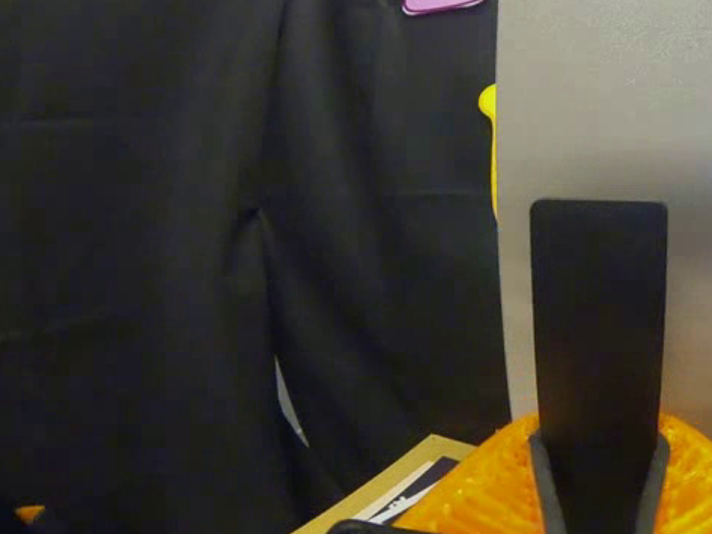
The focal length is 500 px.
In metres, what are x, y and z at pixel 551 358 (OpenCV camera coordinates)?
(0.044, 0.025, 0.105)

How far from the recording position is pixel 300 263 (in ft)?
2.425

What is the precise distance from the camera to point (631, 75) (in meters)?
0.102

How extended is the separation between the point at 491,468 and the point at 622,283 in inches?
2.43

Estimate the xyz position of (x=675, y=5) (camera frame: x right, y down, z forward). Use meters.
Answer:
(0.077, -0.081, 0.088)

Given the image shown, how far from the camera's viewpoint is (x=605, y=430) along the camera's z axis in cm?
10.0

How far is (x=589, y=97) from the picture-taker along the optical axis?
0.366ft

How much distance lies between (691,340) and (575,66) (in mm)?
97

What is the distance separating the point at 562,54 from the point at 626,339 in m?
0.090

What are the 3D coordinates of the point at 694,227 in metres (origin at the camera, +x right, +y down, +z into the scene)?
(0.087, -0.010, 0.101)

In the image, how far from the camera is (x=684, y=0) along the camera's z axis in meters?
0.086

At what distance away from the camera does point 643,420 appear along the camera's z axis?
3.74 inches

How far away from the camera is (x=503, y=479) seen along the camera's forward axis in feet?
0.333

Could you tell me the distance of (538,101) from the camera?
0.400 feet

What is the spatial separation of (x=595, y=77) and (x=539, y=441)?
11.4 centimetres

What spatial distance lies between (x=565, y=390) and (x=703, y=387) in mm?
51

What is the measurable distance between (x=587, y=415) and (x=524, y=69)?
0.360 feet

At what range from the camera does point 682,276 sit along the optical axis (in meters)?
0.107
